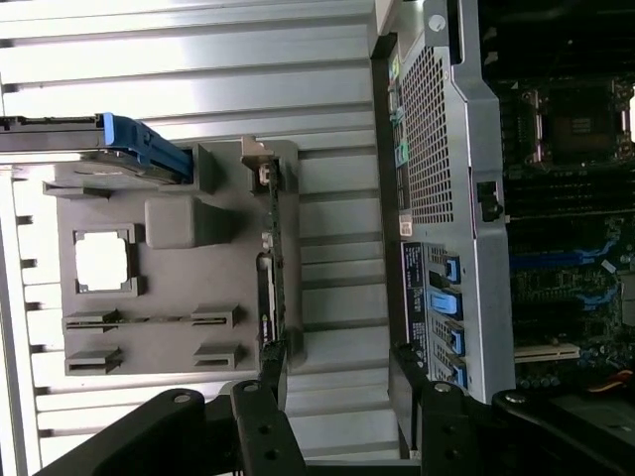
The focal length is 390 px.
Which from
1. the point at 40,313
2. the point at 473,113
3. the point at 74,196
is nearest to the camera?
the point at 473,113

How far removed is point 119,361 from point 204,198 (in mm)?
167

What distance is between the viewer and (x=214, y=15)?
0.35 metres

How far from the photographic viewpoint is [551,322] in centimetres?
34.5

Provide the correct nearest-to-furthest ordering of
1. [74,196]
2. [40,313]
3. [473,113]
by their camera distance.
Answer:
1. [473,113]
2. [74,196]
3. [40,313]

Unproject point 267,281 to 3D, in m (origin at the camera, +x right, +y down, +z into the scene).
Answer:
(-0.035, 0.027, 0.280)

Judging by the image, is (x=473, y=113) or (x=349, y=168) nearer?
(x=473, y=113)

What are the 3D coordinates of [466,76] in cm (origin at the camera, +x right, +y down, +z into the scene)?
(7.9, -8.7, 20.4)

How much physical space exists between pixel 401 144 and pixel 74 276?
1.010ft

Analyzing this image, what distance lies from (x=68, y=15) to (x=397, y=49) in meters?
0.30

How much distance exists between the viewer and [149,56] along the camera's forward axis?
352mm

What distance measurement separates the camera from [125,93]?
1.161 feet

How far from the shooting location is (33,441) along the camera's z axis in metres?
0.36

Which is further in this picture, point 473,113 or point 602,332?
point 602,332

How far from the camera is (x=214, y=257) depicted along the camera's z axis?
35.3 centimetres

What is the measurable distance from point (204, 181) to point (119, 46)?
15.7cm

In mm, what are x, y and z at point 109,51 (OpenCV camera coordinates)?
(-189, -175, 352)

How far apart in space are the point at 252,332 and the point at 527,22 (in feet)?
1.19

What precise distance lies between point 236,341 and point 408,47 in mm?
279

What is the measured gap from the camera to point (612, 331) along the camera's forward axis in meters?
0.35

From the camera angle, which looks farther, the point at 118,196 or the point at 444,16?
the point at 118,196

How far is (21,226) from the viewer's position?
14.00 inches

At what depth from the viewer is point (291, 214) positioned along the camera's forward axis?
35.4cm
